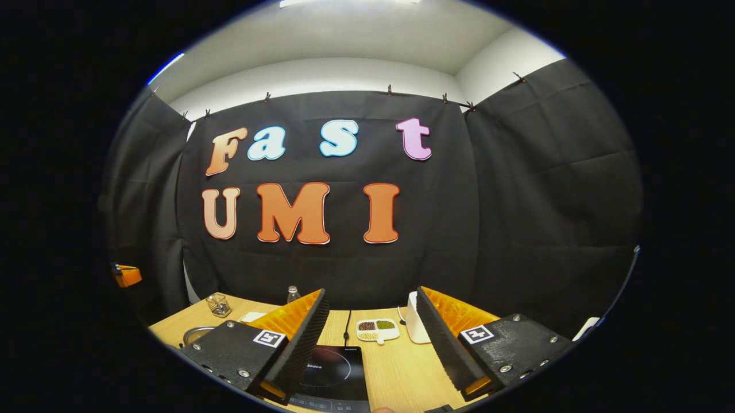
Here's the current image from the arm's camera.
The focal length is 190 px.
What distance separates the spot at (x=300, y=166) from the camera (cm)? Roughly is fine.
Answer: 80 centimeters
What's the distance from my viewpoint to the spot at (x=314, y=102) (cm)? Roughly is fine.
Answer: 82 centimeters
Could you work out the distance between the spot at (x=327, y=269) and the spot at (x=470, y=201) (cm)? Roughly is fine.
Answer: 83 centimeters
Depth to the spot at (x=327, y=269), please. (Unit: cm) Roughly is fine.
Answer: 80 centimeters
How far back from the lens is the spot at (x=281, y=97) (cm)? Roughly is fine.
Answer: 81 centimeters
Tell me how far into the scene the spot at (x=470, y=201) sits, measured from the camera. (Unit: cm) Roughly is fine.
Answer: 87 centimeters
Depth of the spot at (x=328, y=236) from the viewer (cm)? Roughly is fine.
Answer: 80 centimeters
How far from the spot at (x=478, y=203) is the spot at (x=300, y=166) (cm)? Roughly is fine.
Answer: 95 centimeters
